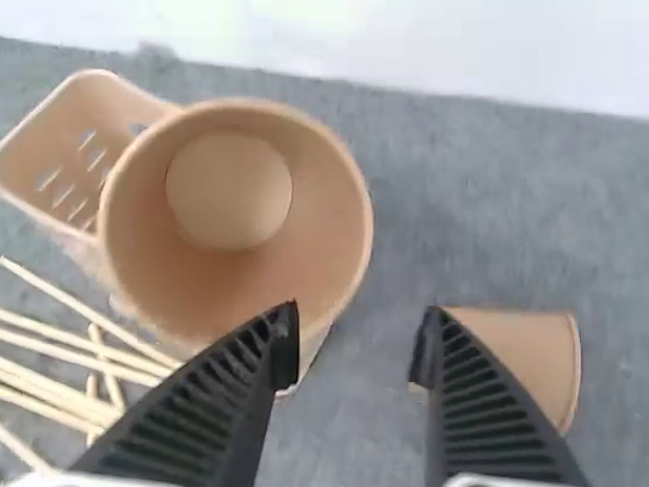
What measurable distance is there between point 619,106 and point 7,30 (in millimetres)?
534

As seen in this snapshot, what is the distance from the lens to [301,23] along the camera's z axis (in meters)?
0.425

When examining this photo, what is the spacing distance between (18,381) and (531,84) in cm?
43.6

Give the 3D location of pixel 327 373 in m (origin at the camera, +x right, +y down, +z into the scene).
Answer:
(0.002, 0.084, 0.353)

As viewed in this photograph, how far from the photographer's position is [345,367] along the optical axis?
35.5 centimetres

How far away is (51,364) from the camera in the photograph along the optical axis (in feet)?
1.161

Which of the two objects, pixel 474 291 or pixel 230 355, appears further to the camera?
pixel 474 291

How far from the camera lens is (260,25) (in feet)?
1.423

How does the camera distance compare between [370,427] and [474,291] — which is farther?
[474,291]

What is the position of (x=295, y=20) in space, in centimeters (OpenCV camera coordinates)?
(-2.3, -17.6, 42.4)

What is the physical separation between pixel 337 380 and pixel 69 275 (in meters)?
0.199

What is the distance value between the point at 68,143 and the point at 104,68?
22.8 cm

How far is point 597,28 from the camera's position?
39.0cm

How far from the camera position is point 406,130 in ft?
1.451

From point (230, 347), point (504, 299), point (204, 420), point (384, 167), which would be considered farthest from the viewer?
point (384, 167)

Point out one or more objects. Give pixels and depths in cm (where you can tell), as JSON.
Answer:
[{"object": "fallen cup", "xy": [519, 355], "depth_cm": 29.6}, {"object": "tilted cup", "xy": [233, 211]}]

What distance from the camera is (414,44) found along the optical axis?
1.398 feet

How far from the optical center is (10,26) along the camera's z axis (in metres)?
0.472
